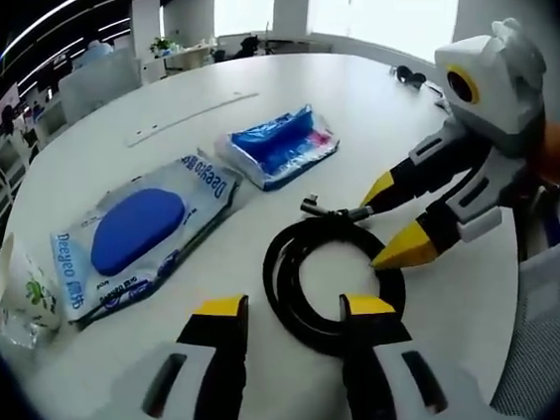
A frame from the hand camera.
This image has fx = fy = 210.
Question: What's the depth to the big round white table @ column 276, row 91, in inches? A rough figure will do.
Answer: around 17 in

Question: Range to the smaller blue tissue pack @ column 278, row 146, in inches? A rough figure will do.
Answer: around 9 in

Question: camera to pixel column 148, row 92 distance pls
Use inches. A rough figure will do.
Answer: around 20 in

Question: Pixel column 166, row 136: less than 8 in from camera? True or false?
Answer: false

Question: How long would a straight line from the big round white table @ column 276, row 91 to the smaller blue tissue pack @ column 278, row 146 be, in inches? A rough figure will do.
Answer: around 11 in

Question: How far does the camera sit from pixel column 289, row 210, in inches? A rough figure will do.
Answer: around 7 in

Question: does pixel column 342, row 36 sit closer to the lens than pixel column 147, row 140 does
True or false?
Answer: false

